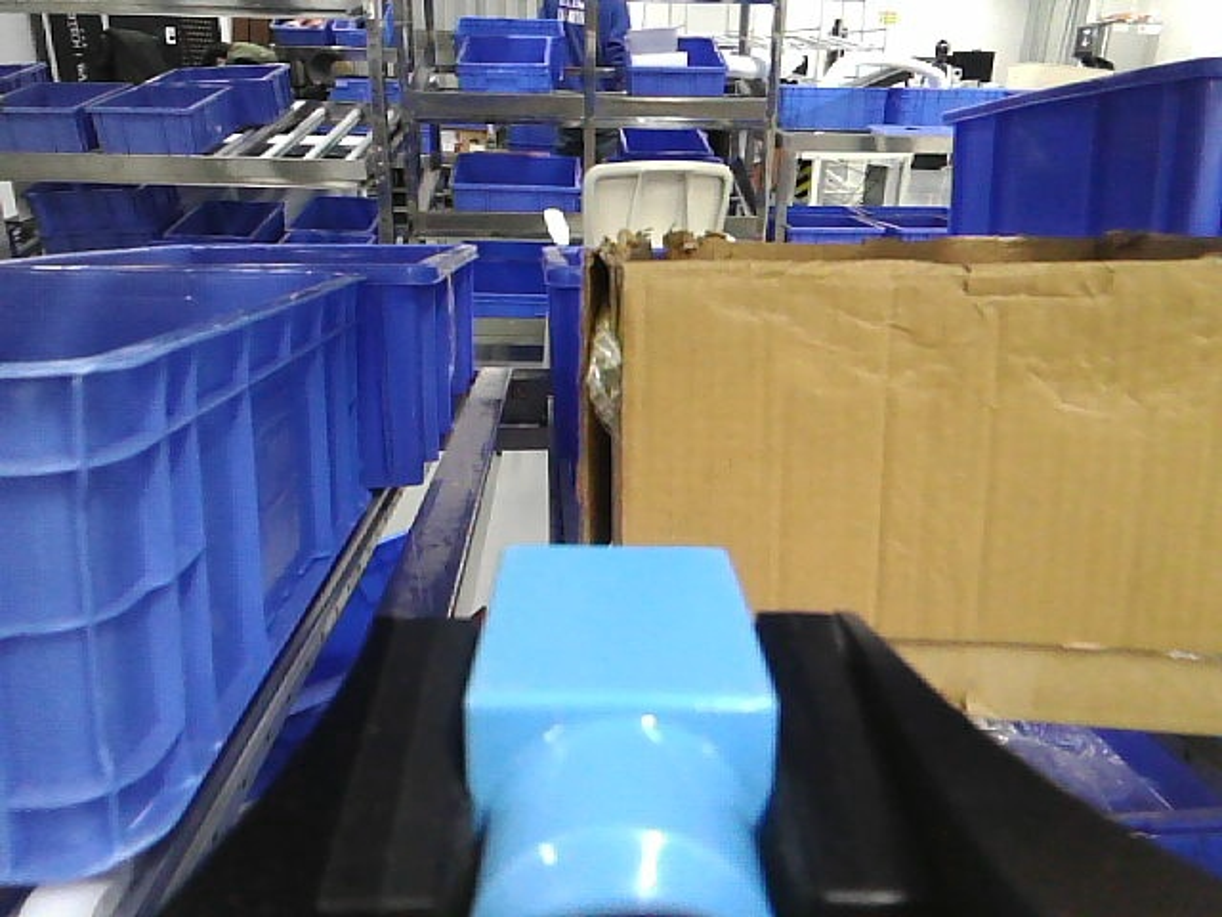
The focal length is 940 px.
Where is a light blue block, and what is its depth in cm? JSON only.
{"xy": [621, 717], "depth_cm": 8.7}
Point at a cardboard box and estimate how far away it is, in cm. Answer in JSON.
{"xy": [917, 440], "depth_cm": 38.5}
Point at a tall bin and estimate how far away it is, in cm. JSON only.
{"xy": [174, 554], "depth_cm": 32.5}
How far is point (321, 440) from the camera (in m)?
0.549
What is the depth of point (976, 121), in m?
1.031
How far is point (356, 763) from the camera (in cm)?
8.3
